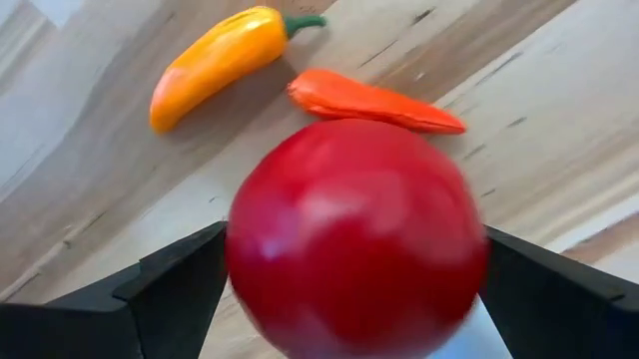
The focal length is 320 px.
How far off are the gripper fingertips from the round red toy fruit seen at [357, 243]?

approximately 3.6 cm

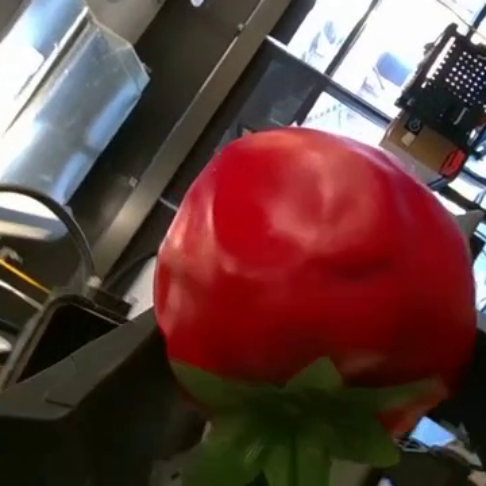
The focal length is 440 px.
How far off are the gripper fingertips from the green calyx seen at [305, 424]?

approximately 3.0 cm

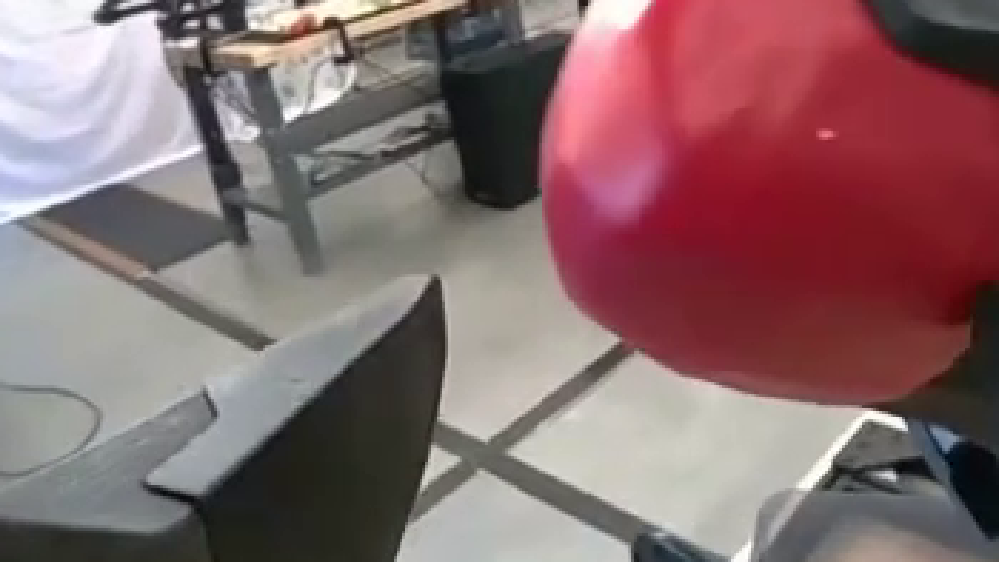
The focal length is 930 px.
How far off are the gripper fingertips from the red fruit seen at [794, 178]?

approximately 2.2 cm

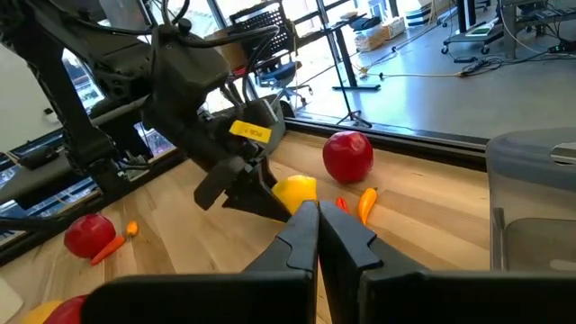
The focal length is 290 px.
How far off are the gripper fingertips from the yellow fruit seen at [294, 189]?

approximately 22.2 cm

